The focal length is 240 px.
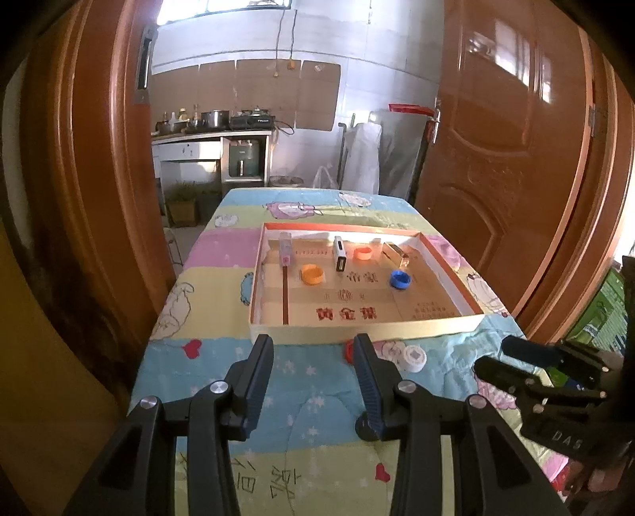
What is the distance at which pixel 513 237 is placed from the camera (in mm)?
533

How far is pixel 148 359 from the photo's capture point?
0.205m

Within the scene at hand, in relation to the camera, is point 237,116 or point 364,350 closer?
point 364,350

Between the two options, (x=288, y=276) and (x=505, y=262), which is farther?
(x=505, y=262)

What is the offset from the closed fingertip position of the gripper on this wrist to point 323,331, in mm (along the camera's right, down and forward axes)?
(9, 19, 110)

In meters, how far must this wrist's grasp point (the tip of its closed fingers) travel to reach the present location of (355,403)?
0.117

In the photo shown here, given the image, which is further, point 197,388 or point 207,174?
point 207,174

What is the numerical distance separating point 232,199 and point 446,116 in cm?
98.7

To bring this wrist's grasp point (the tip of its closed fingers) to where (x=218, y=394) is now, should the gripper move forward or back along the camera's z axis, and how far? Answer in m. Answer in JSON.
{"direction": "back", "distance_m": 0.059}

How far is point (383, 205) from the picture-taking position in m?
0.642

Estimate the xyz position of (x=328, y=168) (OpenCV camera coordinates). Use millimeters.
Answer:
(123, -981, 2050)

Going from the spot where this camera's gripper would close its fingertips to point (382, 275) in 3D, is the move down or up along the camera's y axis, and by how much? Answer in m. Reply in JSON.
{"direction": "up", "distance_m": 0.038}

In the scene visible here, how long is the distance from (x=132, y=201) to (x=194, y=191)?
5.907ft

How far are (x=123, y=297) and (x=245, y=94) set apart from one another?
212.0cm

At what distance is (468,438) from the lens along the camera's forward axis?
0.170 feet

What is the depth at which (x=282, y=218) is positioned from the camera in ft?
1.637

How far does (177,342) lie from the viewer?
229 mm

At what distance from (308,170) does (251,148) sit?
2.086ft

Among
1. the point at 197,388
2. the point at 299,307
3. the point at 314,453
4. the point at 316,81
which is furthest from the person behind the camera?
the point at 316,81

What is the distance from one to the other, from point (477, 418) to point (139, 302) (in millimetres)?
306

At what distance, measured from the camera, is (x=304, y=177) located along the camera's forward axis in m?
2.075

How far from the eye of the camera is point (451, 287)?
13.51 inches

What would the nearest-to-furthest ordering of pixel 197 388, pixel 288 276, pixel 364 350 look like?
pixel 364 350
pixel 197 388
pixel 288 276

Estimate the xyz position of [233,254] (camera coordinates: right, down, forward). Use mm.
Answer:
(-130, -37, 374)

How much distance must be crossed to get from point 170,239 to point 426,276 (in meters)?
1.203

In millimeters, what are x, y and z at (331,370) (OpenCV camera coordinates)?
(16, 93, 232)

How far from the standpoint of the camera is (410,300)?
1.064 ft
